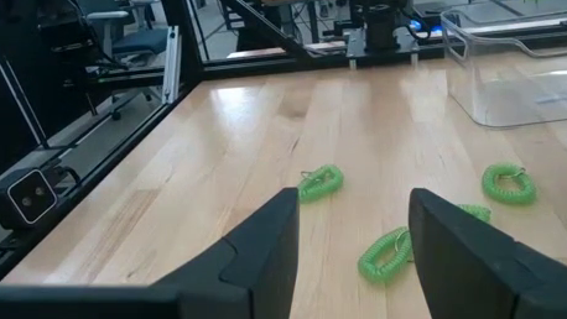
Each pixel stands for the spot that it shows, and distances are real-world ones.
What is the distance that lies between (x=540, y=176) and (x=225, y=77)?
1.946ft

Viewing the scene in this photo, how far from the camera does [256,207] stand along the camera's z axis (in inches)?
15.64

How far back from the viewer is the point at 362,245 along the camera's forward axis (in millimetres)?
324

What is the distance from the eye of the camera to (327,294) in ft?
0.943

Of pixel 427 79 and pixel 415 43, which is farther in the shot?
pixel 415 43

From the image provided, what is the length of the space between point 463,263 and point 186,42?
77.9cm

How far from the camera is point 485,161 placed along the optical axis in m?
0.396

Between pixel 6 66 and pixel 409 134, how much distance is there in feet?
10.879

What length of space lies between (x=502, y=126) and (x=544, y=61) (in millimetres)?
255

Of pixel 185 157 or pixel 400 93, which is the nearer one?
pixel 185 157

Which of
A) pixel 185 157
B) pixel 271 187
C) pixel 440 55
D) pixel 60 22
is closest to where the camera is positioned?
pixel 271 187

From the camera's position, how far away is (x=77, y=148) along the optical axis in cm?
60.3

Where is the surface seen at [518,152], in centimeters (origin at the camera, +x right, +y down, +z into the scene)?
(24.5, -0.7, 39.9)

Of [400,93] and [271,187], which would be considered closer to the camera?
[271,187]

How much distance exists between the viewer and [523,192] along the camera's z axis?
0.333 meters

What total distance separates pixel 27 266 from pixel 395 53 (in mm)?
606

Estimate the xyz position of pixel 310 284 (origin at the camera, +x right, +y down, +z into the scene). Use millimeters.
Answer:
(20, 93, 298)

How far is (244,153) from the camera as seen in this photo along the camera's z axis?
1.646 ft

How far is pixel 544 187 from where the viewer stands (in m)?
0.345

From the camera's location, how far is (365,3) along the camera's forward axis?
0.680 metres

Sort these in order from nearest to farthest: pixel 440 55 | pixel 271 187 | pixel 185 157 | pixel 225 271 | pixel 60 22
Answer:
pixel 225 271 < pixel 271 187 < pixel 185 157 < pixel 440 55 < pixel 60 22

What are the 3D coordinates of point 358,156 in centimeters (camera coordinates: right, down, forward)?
(8.5, -0.4, 45.1)

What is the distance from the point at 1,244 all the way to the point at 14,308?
0.452 meters
